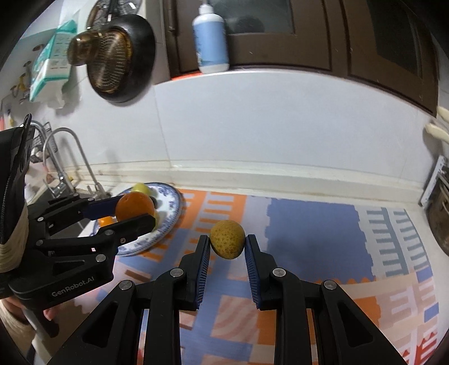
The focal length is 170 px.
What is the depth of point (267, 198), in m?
0.346
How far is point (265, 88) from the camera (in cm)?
25.6
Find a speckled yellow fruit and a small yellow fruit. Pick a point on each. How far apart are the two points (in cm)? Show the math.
Speckled yellow fruit: at (226, 236), depth ≈ 11.2 cm
Small yellow fruit: at (139, 186), depth ≈ 34.7 cm
Gap across the image ≈ 19.8 cm
Depth gap = 34.7 − 11.2 = 23.5 cm
Distance = √(gap across the image² + depth gap²) = √(19.8² + 23.5²) = 30.7 cm
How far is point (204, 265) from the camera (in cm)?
8.9
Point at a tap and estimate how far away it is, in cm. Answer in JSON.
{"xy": [100, 194], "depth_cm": 40.2}
